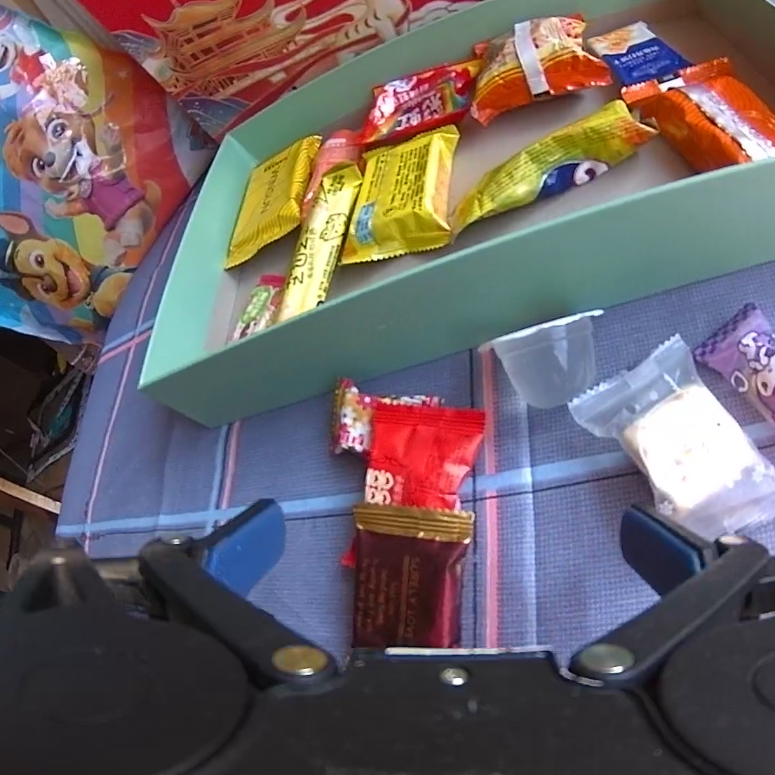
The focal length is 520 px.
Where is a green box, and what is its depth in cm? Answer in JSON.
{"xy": [304, 346], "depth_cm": 22.2}
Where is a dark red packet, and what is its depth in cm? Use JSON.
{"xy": [409, 581], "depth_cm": 18.0}
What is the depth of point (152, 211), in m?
0.445
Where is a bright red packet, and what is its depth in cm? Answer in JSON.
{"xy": [420, 455], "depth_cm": 19.6}
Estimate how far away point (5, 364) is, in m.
0.829
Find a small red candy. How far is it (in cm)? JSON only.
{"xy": [353, 420], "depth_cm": 22.2}
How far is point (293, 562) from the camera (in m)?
0.223
